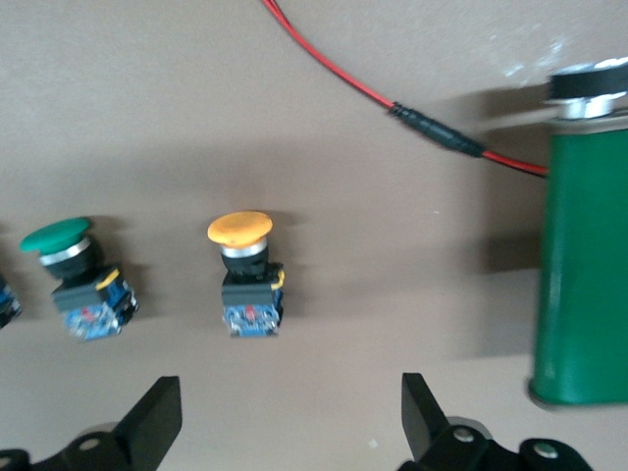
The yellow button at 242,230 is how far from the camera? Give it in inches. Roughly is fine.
9 inches
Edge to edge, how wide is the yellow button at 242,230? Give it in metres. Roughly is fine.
0.04 metres
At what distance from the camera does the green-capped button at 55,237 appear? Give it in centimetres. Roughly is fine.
23 centimetres
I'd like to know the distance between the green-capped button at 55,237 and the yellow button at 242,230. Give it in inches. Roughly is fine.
5 inches
